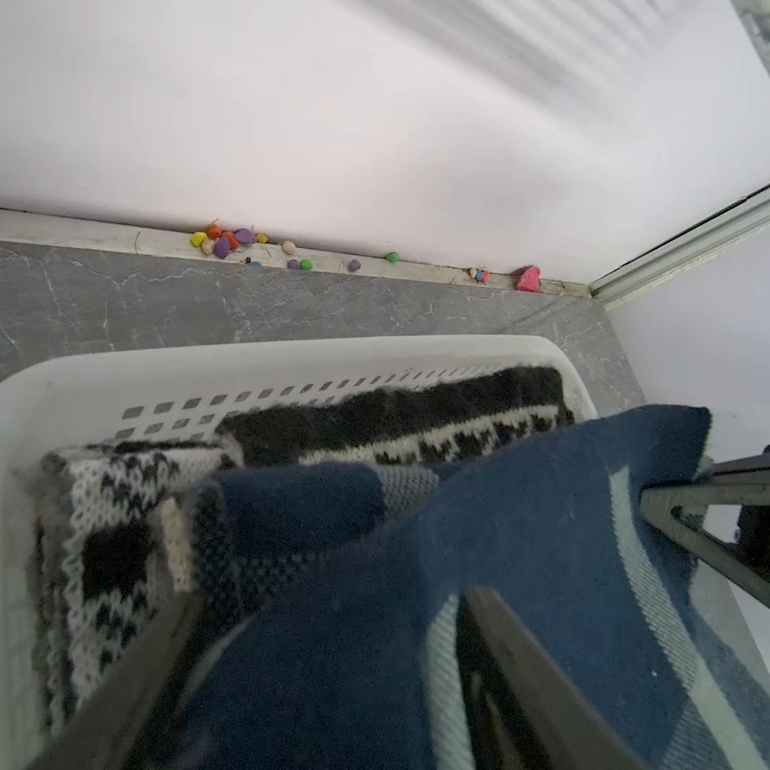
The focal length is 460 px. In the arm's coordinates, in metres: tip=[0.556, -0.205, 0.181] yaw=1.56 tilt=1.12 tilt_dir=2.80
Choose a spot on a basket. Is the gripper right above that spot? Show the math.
Basket: at (152, 395)
Where the gripper would land: (125, 635)
Gap right in the image ≈ -0.030 m (measured in the arm's xy plane; from this camera angle, the point appears right of the landing spot)
Gap up in the image ≈ 0.062 m
Image right, in the arm's axes = (cos(yaw), sin(yaw)) = (cos(1.56), sin(1.56)) = (0.011, 1.000)
Image up, in the arm's axes = (-sin(yaw), cos(yaw)) = (-1.000, 0.011)
Move = gap right × image right + gap up × image up = -0.030 × (0.011, 1.000) + 0.062 × (-1.000, 0.011) = (-0.062, -0.029) m
Target = tip + move = (0.556, -0.205) + (-0.062, -0.029) = (0.494, -0.234) m
Length of the move = √((-0.062)² + (-0.029)²) = 0.068 m
Lined up (within 0.02 m)? 0.068 ≥ 0.02, so no
